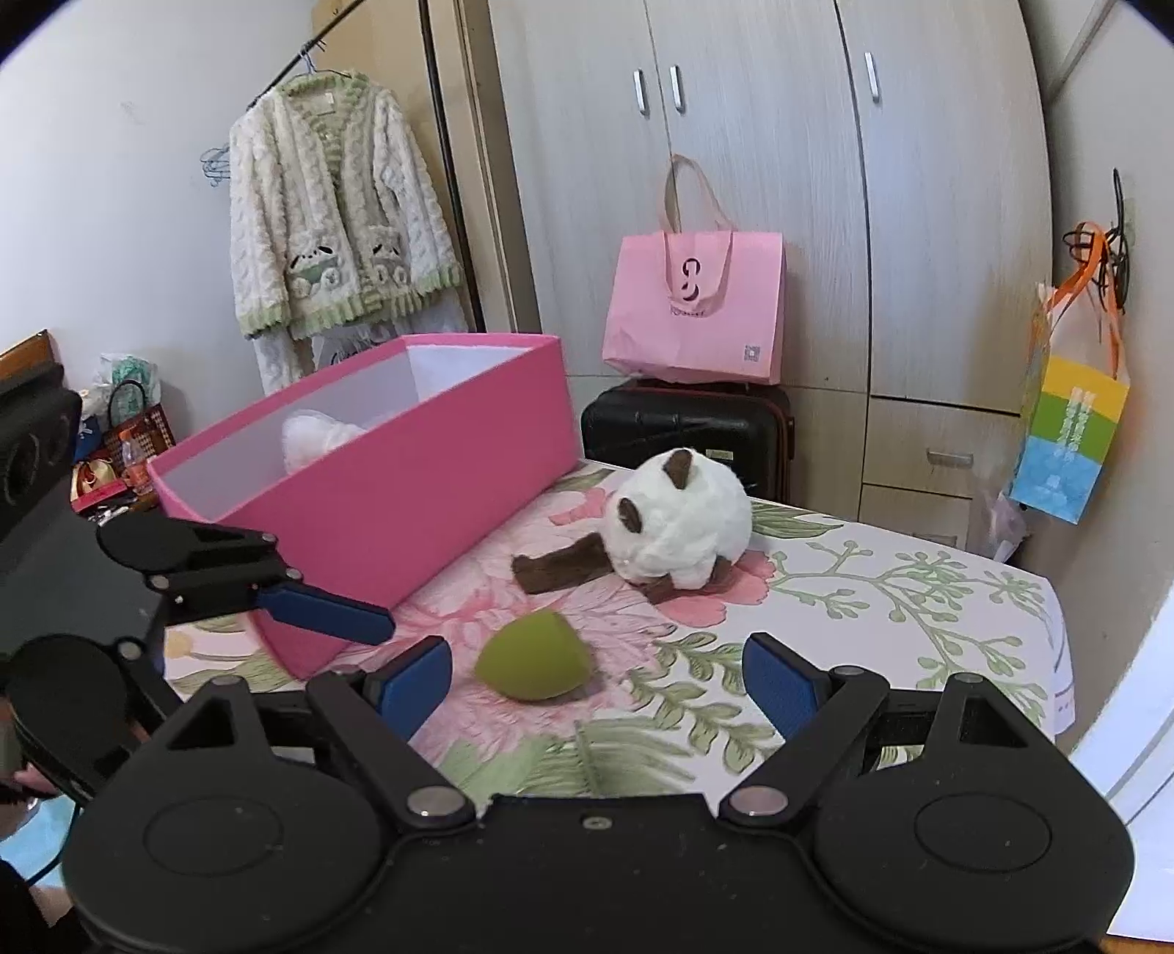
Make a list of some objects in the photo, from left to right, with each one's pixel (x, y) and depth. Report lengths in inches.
1. brown woven basket: [151, 429], 43.8 in
2. white fluffy cardigan: [337, 216], 39.4 in
3. pink box: [465, 431], 13.3 in
4. green plush toy: [538, 656], 9.4 in
5. white plush toy: [684, 516], 10.5 in
6. pink shopping bag: [705, 307], 33.6 in
7. black suitcase: [750, 429], 33.1 in
8. wooden wardrobe: [896, 149], 25.5 in

